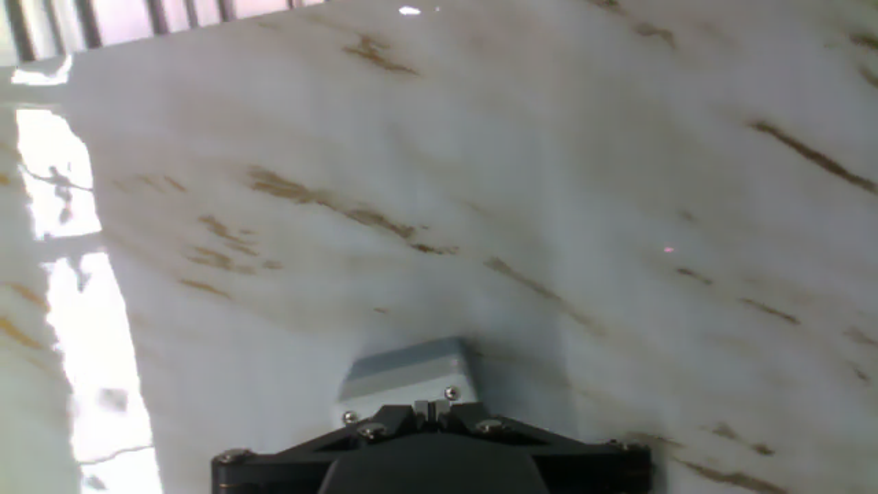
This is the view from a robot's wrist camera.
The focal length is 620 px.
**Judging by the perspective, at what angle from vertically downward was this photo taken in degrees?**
5

